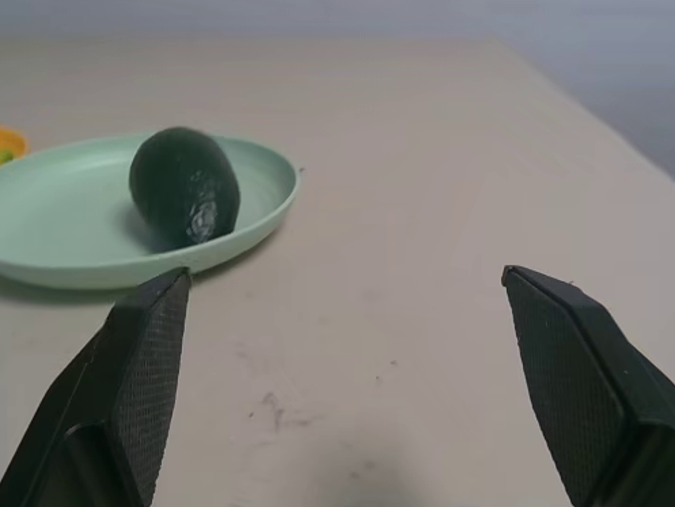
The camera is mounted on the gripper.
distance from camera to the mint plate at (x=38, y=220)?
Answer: 30.7 centimeters.
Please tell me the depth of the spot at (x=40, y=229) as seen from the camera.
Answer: 29.9 centimeters.
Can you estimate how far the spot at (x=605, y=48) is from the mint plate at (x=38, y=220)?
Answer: 85.4 centimeters.
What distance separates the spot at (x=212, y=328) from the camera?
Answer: 23.7 centimeters.
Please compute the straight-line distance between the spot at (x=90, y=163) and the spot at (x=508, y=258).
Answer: 27.7 centimeters.
